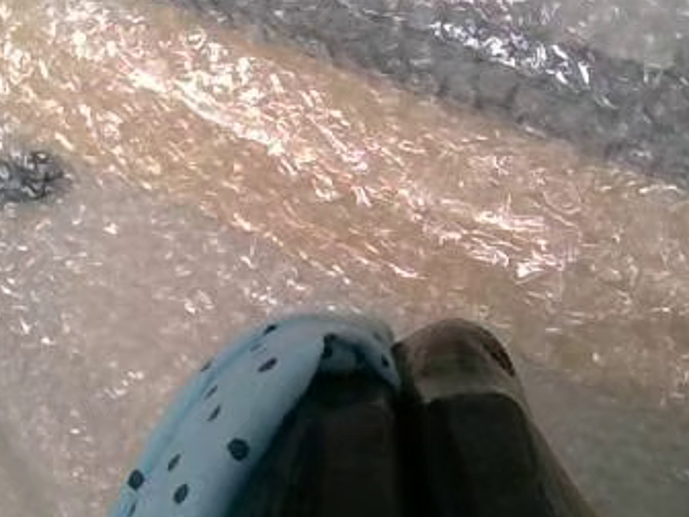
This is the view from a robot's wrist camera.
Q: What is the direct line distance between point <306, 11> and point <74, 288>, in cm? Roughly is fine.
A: Approx. 11 centimetres
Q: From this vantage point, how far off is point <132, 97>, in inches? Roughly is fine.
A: Approx. 10 inches
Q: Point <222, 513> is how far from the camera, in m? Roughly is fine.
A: Approx. 0.07 metres
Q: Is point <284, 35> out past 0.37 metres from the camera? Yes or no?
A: No
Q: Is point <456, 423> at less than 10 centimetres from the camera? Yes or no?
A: Yes
